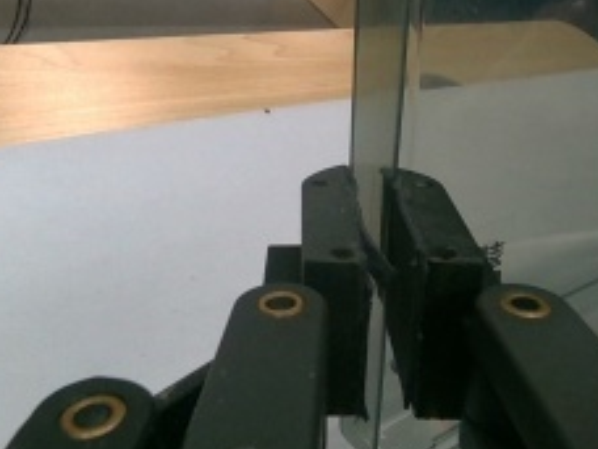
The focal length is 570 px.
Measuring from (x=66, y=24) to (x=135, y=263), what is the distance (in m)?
1.592

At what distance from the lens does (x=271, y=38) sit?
1.183ft

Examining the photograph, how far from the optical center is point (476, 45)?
155 mm

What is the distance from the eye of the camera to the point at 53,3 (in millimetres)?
1609

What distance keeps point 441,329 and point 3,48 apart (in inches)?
10.96

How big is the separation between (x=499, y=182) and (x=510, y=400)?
4.67 inches

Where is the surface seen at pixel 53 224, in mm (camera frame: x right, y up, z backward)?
(-80, 0, -187)

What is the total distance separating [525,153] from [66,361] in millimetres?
148

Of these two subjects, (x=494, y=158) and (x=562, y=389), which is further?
(x=494, y=158)

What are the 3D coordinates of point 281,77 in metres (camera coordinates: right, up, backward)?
(-0.010, 0.086, -0.331)

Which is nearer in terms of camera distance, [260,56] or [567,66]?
[567,66]

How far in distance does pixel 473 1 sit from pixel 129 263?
0.129 meters

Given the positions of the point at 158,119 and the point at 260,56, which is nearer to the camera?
the point at 158,119

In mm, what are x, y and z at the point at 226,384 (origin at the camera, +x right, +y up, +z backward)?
(-8, -17, -62)

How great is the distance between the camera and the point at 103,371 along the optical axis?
0.157 meters

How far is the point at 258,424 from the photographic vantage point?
56mm

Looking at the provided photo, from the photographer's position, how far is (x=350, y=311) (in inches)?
3.30

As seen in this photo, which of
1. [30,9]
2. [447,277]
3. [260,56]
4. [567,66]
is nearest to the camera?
[447,277]

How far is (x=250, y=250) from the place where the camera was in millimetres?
201

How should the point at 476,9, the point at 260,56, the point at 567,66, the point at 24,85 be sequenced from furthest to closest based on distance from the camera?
the point at 260,56, the point at 24,85, the point at 567,66, the point at 476,9

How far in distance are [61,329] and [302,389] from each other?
123mm

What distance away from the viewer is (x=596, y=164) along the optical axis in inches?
7.53

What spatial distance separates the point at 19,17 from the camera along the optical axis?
4.950 feet
